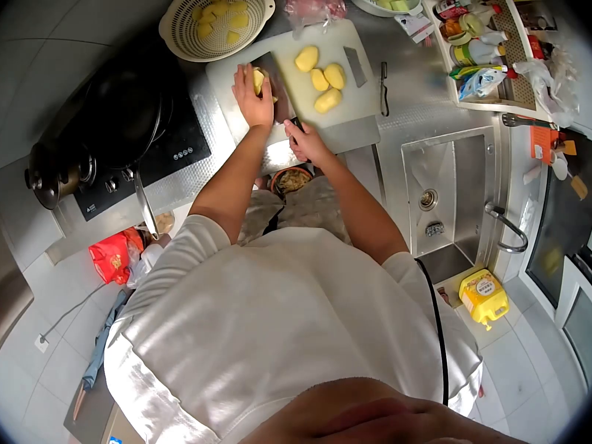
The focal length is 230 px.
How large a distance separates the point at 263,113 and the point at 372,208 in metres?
0.33

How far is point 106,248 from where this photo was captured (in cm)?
111.7

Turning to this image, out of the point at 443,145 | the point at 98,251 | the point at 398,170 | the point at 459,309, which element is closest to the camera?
the point at 398,170

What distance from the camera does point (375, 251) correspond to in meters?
0.40

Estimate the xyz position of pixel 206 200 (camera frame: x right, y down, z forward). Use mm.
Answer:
(-157, -38, 379)

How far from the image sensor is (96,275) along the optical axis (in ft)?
3.56

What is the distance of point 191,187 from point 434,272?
3.993 ft

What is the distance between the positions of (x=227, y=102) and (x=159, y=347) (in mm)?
578

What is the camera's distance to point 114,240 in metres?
1.14

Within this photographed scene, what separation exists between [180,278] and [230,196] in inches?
7.34

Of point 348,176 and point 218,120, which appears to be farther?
point 218,120

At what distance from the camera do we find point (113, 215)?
0.69 m

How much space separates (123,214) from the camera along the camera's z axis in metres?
0.70

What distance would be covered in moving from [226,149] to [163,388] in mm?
584

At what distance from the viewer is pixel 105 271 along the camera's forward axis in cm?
108.7

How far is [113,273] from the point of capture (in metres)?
1.13

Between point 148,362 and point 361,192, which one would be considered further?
point 361,192

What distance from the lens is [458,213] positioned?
34.70 inches

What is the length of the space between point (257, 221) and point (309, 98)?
1.198 feet

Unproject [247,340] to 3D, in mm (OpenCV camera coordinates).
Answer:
(-47, 120, 206)

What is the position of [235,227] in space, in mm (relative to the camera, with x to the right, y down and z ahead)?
(-104, 10, 387)

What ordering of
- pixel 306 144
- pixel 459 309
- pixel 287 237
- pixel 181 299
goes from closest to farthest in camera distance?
pixel 181 299, pixel 287 237, pixel 306 144, pixel 459 309
